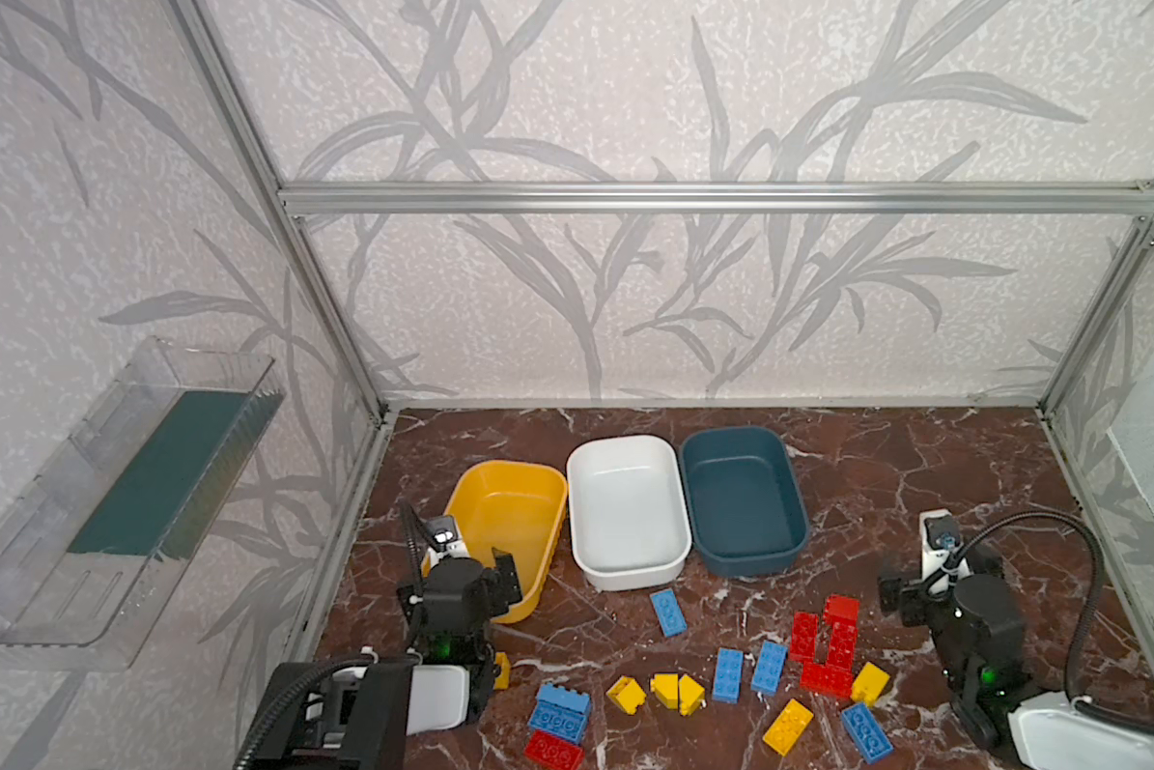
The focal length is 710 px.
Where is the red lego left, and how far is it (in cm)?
(559, 755), 83.8 cm
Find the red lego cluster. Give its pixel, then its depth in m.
(832, 676), 0.902 m
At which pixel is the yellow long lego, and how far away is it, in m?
(792, 720), 0.870 m
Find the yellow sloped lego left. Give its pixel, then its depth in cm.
(626, 690), 88.6 cm
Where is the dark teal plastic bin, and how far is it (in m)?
(745, 492), 1.094 m
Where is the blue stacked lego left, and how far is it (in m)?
(558, 711), 0.875 m
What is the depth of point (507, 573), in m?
0.887
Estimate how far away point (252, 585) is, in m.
0.942
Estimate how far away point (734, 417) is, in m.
1.214
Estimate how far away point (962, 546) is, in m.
0.742
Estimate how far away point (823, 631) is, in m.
0.962
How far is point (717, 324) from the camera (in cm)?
115.8
